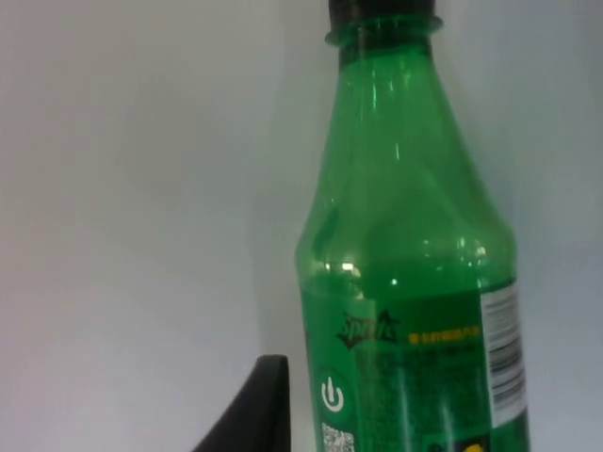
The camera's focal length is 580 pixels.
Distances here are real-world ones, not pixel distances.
How far is the point at (57, 132) from the point at (513, 73)? No need to be exact. Reply in plain English.

Looks like 148 mm.

In the actual world, the point at (207, 153) is how far from the point at (201, 269)? No need to be exact. Reply in plain English.

Somewhere around 38 mm.

In the actual world, the point at (115, 303) is how far from the point at (77, 371)? No need to be exact. Reply in plain English.

Estimated: 25 mm.

Could you estimate how far the point at (513, 73) is from the camera? No need to be exact. Reply in plain English.

Estimated at 192 mm.

